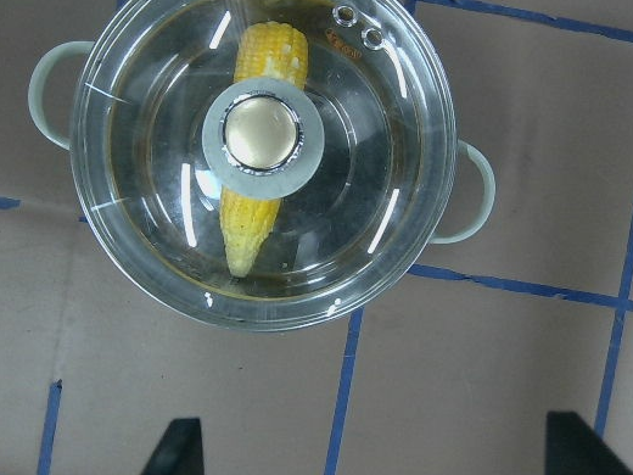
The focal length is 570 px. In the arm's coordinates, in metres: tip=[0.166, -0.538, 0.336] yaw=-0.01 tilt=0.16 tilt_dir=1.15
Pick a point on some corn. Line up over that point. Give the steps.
Corn: pixel (273, 49)
Going straight down, the gripper lands at: (328, 323)
Offset right in the picture ≈ -0.034 m
Offset up in the picture ≈ 0.187 m
Picture right, in the arm's axes = (cos(yaw), sin(yaw)) = (cos(-0.01), sin(-0.01)) = (1.000, -0.010)
Picture up, in the arm's axes = (-sin(yaw), cos(yaw)) = (0.010, 1.000)
Move = offset right · picture right + offset up · picture up = -0.034 · (1.000, -0.010) + 0.187 · (0.010, 1.000) = (-0.032, 0.187) m
Goal = tip + move = (0.166, -0.538) + (-0.032, 0.187) = (0.134, -0.351) m
Distance to move = √((-0.032)² + 0.187²) = 0.190 m
Lined up before moving (within 0.02 m)? 0.190 ≥ 0.02, so no
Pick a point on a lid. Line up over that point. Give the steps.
Lid: pixel (265, 126)
Going straight down, the gripper lands at: (328, 323)
Offset right in the picture ≈ -0.034 m
Offset up in the picture ≈ 0.114 m
Picture right, in the arm's axes = (cos(yaw), sin(yaw)) = (cos(-0.01), sin(-0.01)) = (1.000, -0.010)
Picture up, in the arm's axes = (-sin(yaw), cos(yaw)) = (0.010, 1.000)
Move = offset right · picture right + offset up · picture up = -0.034 · (1.000, -0.010) + 0.114 · (0.010, 1.000) = (-0.033, 0.114) m
Goal = tip + move = (0.166, -0.538) + (-0.033, 0.114) = (0.133, -0.424) m
Distance to move = √((-0.033)² + 0.114²) = 0.119 m
Lined up before moving (within 0.02 m)? 0.119 ≥ 0.02, so no
